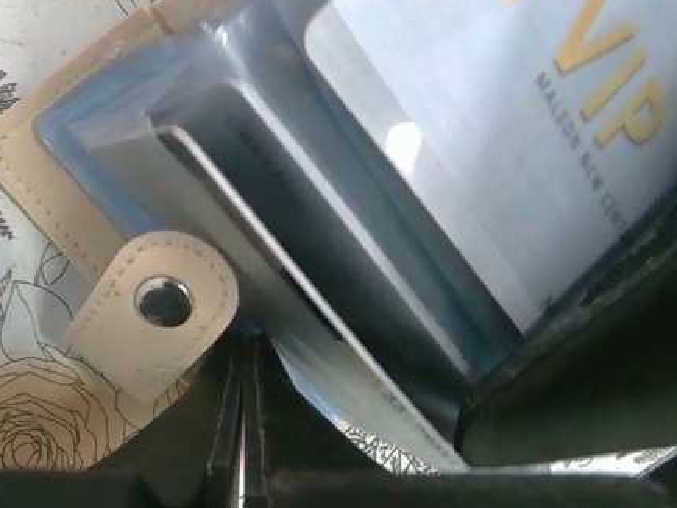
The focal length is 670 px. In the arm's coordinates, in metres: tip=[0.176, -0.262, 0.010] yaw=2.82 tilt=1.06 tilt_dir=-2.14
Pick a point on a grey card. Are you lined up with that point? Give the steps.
Grey card: pixel (264, 195)
Where the gripper would land if lowered straight down: (246, 348)
Offset right in the picture: about -0.023 m, ignoring height (the point only appears right of the landing spot because of the viewpoint)
Offset up in the picture: about 0.019 m
Picture right, in the arm's axes = (cos(yaw), sin(yaw)) = (cos(2.82), sin(2.82)) = (-0.949, 0.316)
Picture up, in the arm's axes = (-sin(yaw), cos(yaw)) = (-0.316, -0.949)
Move = offset right * picture right + offset up * picture up = -0.023 * (-0.949, 0.316) + 0.019 * (-0.316, -0.949) = (0.016, -0.025) m
Target = tip + move = (0.176, -0.262) + (0.016, -0.025) = (0.192, -0.287) m
Distance to move = sqrt(0.016^2 + (-0.025)^2) = 0.030 m
Lined up (within 0.02 m)? 0.030 >= 0.02, so no
